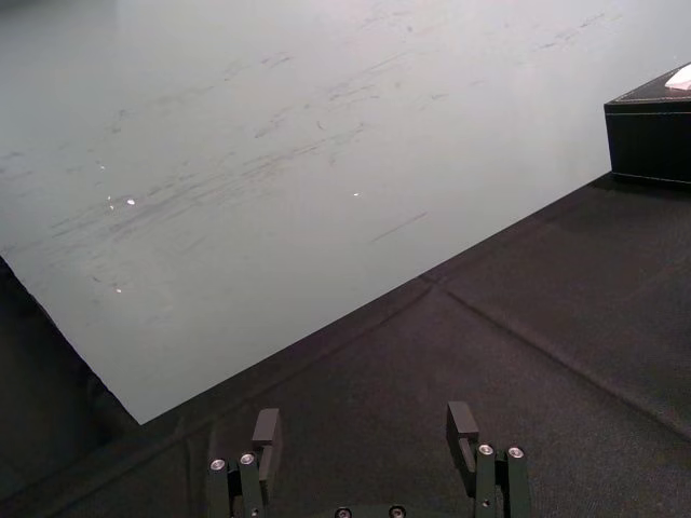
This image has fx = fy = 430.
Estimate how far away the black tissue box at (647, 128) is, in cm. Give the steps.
Real span ≈ 11.3 cm
Opposite edges: (647, 82), (647, 180)
Span in the image = 180 - 82 = 98 px
Distance from the camera = focal length · real span / span in the image = 430 · 11.3 / 98 = 49.6 cm
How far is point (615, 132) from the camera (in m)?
0.509
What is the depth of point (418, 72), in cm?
68.0
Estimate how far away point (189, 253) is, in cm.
65.3
